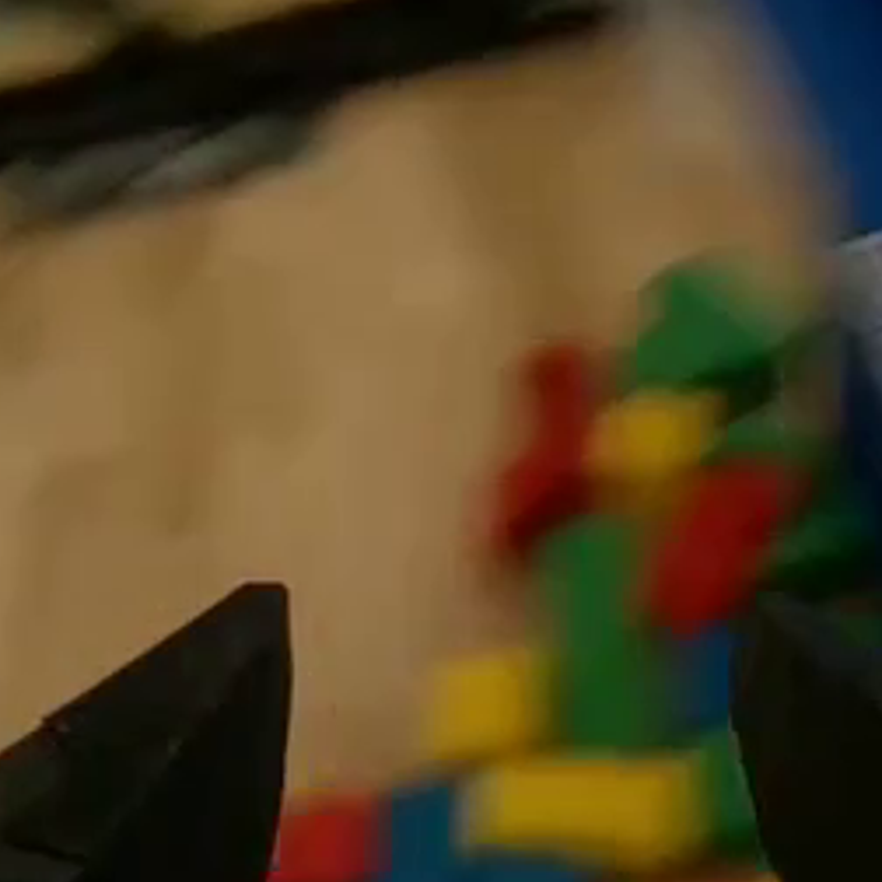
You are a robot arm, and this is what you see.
### I'm about to grab the small yellow block @ (596, 810). How wide is it, in cm? Round it.
3

